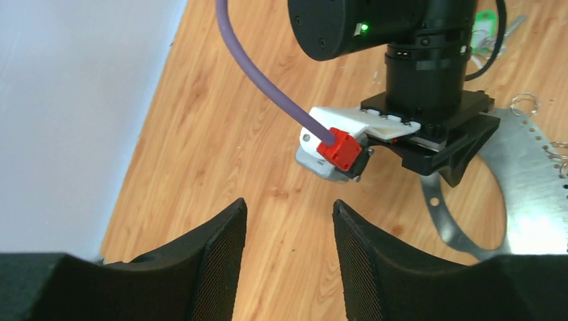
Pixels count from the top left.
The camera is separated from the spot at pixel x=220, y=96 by 53.1 cm.
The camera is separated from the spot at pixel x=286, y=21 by 47.3 cm.
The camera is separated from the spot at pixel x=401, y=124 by 21.0 cm.
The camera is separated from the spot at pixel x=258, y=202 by 44.5 cm.
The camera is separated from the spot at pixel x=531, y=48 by 28.6 cm.
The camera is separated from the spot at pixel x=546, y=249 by 25.7 cm.
